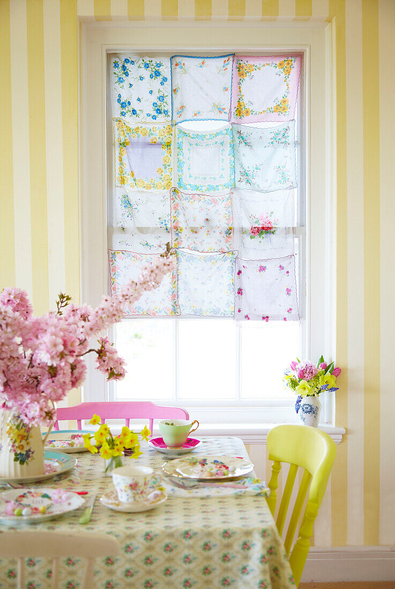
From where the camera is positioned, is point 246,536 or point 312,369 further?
point 312,369

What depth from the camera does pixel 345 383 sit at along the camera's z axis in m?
2.40

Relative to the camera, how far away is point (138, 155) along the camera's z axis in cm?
250

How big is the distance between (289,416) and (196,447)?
1.00 m

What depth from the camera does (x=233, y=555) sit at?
3.41 feet

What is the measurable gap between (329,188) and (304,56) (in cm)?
69

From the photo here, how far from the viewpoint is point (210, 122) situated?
2.52 meters

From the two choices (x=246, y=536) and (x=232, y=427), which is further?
(x=232, y=427)

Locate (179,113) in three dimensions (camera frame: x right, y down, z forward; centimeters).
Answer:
(-9, -92, 249)

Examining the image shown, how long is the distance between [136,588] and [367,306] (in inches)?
70.1

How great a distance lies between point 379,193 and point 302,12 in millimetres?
962

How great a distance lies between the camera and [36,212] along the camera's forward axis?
240cm

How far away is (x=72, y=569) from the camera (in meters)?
1.01

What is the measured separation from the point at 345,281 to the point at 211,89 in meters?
1.18

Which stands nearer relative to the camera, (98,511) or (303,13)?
(98,511)

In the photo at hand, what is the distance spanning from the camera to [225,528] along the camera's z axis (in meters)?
1.05

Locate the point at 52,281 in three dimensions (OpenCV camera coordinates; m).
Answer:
(-0.71, -0.06, 2.40)

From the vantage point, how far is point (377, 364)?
2.41 meters

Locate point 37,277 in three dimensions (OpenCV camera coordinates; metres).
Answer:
(-0.79, -0.09, 2.41)

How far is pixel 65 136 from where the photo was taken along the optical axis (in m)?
2.39

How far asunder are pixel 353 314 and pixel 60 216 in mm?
1510
